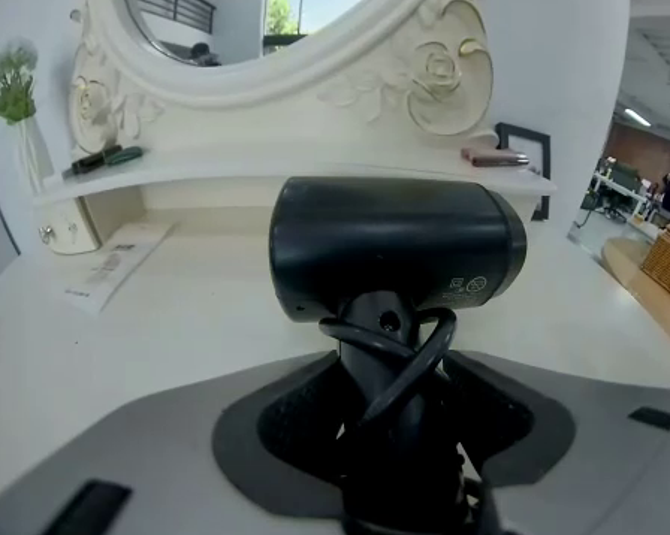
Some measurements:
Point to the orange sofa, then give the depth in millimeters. I don't see any orange sofa in this image.
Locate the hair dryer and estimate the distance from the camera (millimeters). (395, 247), 95 mm
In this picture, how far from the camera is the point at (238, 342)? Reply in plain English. The point at (238, 342) lies at roughly 158 mm from the camera.
